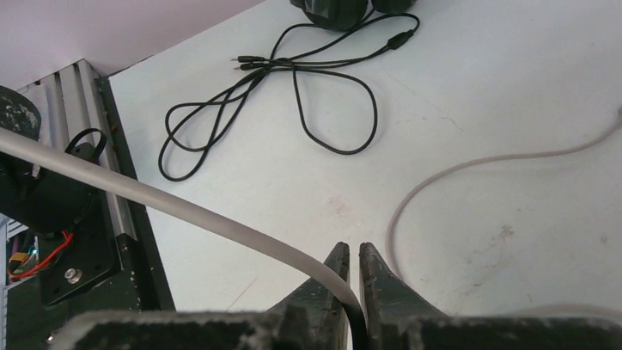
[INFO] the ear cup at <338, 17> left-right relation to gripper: left
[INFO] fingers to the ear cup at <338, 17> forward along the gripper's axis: 36.6 cm
